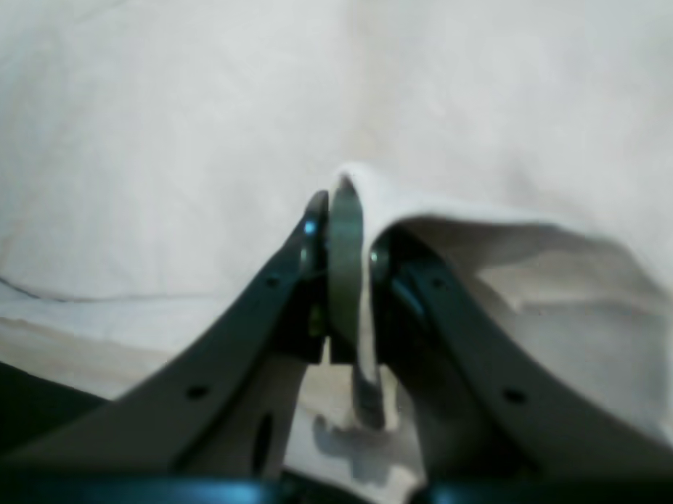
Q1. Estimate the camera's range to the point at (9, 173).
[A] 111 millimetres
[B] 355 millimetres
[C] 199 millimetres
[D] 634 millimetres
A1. B

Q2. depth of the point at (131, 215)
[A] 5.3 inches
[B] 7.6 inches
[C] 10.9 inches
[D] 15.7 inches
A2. C

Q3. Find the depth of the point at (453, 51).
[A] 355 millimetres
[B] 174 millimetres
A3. B

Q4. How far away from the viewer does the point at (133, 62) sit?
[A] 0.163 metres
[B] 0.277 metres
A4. B

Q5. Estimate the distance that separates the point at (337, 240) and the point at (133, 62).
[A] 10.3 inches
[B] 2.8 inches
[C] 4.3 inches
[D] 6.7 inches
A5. A

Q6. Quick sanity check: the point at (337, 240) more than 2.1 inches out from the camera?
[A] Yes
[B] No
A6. A

